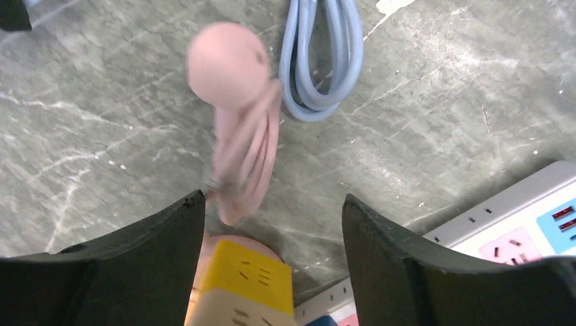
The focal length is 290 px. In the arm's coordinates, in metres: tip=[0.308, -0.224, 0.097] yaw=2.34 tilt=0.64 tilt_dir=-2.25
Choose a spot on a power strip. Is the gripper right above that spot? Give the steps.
Power strip: at (517, 229)
Going straight down, the gripper lands at: (290, 159)
Gap right in the image ≈ 0.161 m
Gap up in the image ≈ -0.039 m
Image right, in the arm's axes = (cos(yaw), sin(yaw)) = (cos(2.34), sin(2.34)) = (-0.696, 0.718)
Image up, in the arm's axes = (-sin(yaw), cos(yaw)) = (-0.718, -0.696)
Move = gap right × image right + gap up × image up = 0.161 × (-0.696, 0.718) + (-0.039) × (-0.718, -0.696) = (-0.084, 0.143) m
Target = tip + move = (0.308, -0.224) + (-0.084, 0.143) = (0.224, -0.081) m
Length of the move = √((-0.084)² + 0.143²) = 0.166 m
Lined up (within 0.02 m)? 0.166 ≥ 0.02, so no
